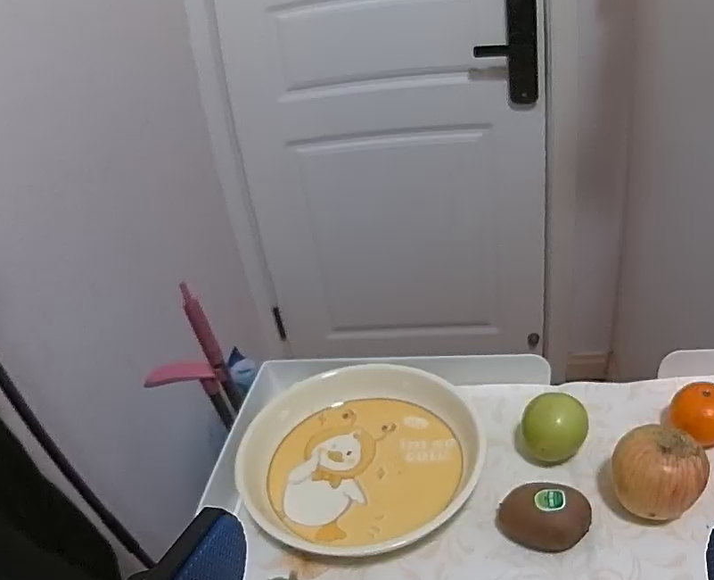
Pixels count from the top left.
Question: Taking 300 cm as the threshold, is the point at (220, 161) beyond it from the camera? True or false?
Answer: False

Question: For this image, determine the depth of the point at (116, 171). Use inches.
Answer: 37.8 in

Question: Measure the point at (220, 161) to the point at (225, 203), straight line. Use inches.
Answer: 4.6 in

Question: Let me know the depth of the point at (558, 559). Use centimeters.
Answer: 32.2 cm

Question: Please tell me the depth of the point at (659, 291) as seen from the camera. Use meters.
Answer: 0.967 m

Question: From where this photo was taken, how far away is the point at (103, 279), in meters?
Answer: 0.928 m

